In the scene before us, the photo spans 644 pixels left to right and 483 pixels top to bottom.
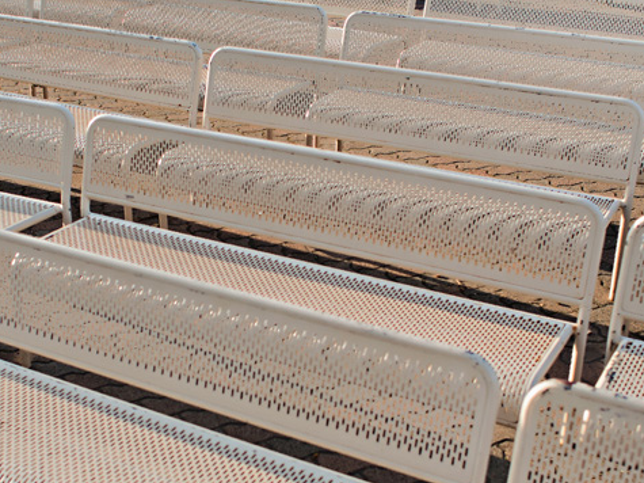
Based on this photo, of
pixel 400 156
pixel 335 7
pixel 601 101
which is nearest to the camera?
pixel 601 101

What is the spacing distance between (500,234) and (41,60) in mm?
3102

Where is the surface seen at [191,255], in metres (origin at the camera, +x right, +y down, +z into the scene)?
(-0.48, 0.05, 3.41)

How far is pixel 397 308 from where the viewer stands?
3.08 metres

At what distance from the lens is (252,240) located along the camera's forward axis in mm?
4414

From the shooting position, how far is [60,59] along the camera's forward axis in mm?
5132

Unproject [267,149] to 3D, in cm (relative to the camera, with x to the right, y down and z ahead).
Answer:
(-20, -33, 345)

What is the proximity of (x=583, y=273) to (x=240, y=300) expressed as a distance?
1.22 meters

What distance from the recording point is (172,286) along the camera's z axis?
98.4 inches

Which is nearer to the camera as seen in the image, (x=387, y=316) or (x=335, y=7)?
(x=387, y=316)

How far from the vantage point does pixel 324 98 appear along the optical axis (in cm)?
457

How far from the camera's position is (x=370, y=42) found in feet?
17.6

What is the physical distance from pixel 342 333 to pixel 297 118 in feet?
7.92

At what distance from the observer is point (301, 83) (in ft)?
15.4

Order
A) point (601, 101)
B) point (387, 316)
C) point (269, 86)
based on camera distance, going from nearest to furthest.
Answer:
point (387, 316)
point (601, 101)
point (269, 86)

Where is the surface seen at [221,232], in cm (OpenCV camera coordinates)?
(-48, -4, 448)

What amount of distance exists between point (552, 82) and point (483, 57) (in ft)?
1.38

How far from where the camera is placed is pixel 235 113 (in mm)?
4625

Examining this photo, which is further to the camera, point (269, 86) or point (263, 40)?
point (263, 40)

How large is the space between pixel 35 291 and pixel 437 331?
123 cm

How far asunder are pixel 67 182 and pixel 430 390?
2017 millimetres

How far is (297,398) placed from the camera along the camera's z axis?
2.45m

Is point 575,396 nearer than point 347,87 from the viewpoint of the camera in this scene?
Yes
